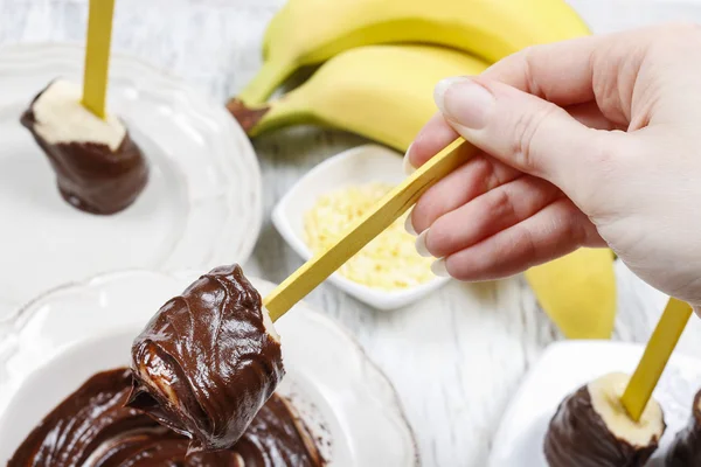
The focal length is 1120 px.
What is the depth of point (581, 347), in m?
0.417
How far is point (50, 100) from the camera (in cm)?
40.7
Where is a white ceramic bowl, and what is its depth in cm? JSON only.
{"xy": [333, 180], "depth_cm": 46.4}
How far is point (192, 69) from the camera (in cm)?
49.7
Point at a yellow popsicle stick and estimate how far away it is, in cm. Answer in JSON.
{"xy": [366, 229], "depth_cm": 31.9}
